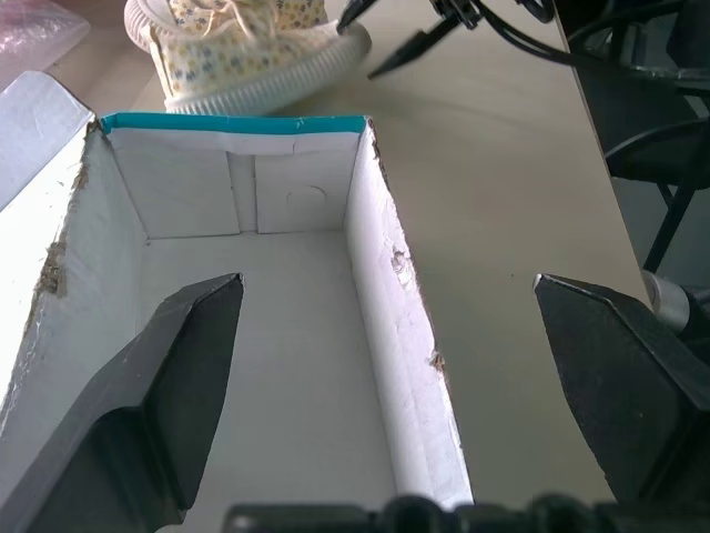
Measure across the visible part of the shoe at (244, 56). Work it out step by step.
True span ~ 13.2 cm
Opposite edges: (162, 84), (335, 26)
Span in pixels = sqrt((335 - 162)**2 + (84 - 26)**2) = 182 px
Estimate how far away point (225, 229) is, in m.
0.25
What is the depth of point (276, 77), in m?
0.29
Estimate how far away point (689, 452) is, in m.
0.06
